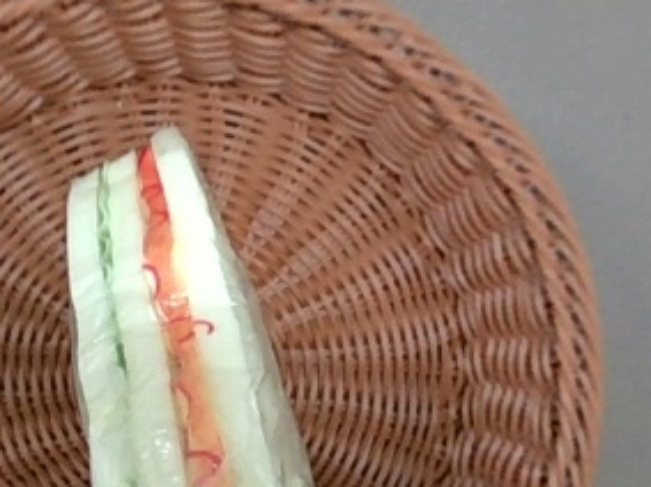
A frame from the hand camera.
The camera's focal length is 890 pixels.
Input: Is the surface at [383, 455] located more distant from the camera compared to the surface at [143, 354]?
Output: Yes
Input: What is the true 3D distance from the surface at [599, 485] to the surface at [256, 118]?
Output: Around 20.3cm
Input: Given the surface at [587, 203] and the surface at [221, 483], return the one closer to the camera.
Output: The surface at [221, 483]
Input: What's the depth to the surface at [599, 485]?
Output: Around 37.0cm
Input: In three-dimensional space, how far apart are the surface at [587, 203] and the surface at [564, 276]?
Output: Around 7.1cm
Input: Check whether the distance from the camera to the surface at [564, 276] is below 16cm.
Output: No
Input: i need the depth for the surface at [256, 118]
Output: Around 33.4cm
